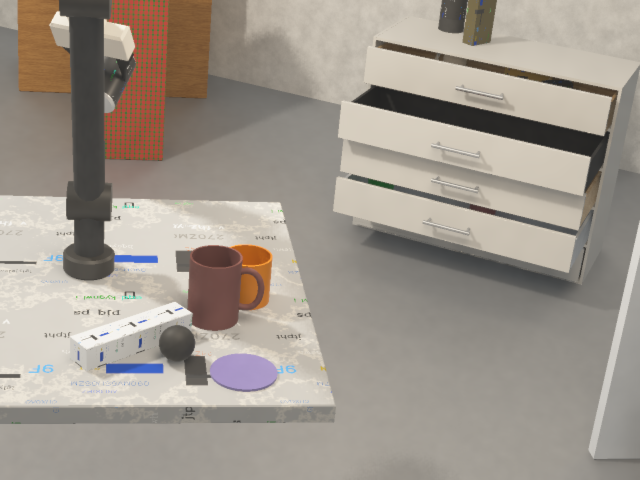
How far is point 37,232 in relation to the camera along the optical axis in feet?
6.93

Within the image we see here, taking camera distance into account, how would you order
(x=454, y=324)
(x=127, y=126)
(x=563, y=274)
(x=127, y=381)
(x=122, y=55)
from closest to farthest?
1. (x=127, y=381)
2. (x=122, y=55)
3. (x=454, y=324)
4. (x=563, y=274)
5. (x=127, y=126)

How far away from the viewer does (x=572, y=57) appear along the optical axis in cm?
348.5

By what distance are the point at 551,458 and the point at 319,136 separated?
196.7 cm

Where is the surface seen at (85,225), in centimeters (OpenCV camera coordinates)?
(-37.3, -2.3, 194.4)

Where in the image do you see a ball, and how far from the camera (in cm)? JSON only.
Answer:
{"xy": [177, 343], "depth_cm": 174.3}

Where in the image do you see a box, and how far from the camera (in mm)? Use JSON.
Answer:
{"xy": [126, 336], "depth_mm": 1755}

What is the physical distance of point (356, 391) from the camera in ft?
9.49

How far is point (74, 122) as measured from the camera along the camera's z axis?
1829 mm

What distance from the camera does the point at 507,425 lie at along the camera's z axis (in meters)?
2.82

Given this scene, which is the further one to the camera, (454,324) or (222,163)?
(222,163)

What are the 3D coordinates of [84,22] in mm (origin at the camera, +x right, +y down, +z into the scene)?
(-328, -303, 1703)

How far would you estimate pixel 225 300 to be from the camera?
184.6 centimetres

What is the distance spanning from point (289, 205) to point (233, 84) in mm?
1161

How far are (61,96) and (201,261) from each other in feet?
9.26

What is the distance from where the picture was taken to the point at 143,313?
5.958 feet

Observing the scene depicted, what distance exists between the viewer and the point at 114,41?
209.4cm

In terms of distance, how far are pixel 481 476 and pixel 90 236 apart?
1.11m

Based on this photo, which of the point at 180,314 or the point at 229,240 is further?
the point at 229,240
